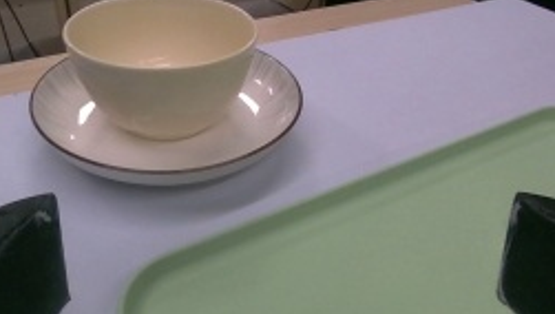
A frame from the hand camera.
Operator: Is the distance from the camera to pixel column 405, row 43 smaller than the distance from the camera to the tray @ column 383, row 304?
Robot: No.
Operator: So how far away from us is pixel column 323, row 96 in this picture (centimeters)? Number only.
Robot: 39.9
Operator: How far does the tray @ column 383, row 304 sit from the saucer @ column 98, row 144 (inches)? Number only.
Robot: 7.9
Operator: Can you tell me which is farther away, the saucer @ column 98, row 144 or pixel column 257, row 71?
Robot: pixel column 257, row 71
